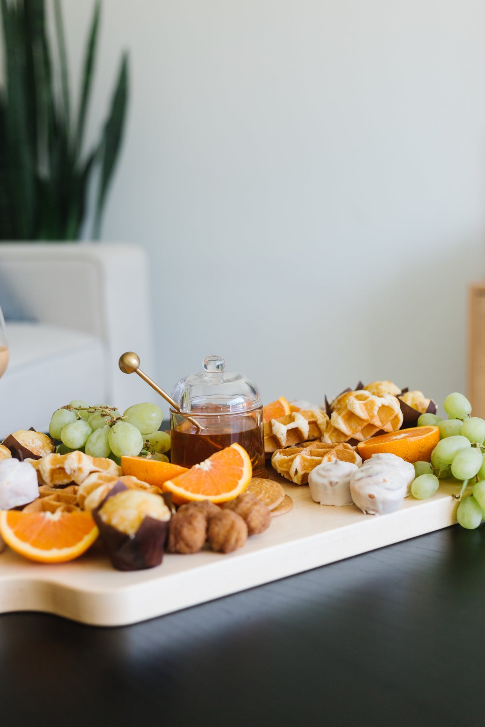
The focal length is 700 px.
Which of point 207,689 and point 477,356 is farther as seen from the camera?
point 477,356

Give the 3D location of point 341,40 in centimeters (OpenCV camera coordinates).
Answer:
(35, -114, 246)

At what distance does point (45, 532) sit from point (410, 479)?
37cm

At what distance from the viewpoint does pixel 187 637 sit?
549 mm

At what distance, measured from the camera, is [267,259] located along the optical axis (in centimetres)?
278

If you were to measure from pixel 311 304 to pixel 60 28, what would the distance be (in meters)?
1.43

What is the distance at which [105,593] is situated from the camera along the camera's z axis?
0.56 metres

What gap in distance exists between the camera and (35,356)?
6.29ft

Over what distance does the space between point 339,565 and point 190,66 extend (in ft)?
8.38

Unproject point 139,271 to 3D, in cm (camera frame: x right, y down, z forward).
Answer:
(-35, -31, 235)

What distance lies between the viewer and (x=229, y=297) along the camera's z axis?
9.50 feet

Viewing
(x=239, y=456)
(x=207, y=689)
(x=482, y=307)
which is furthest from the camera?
(x=482, y=307)

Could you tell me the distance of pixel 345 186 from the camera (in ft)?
8.41

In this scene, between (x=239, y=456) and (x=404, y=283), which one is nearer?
(x=239, y=456)

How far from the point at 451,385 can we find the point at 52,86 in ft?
6.46

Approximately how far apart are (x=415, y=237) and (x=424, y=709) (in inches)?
85.8

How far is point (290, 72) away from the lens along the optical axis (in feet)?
8.48

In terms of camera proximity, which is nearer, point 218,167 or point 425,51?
point 425,51

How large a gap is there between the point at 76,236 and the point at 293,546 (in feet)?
7.98

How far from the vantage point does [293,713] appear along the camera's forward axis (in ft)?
1.51

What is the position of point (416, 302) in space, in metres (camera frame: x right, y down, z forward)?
(0.63, -0.22, 2.50)

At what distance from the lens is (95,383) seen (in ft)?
6.99

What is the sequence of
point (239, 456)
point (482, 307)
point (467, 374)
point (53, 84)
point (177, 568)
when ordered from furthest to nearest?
point (53, 84)
point (467, 374)
point (482, 307)
point (239, 456)
point (177, 568)
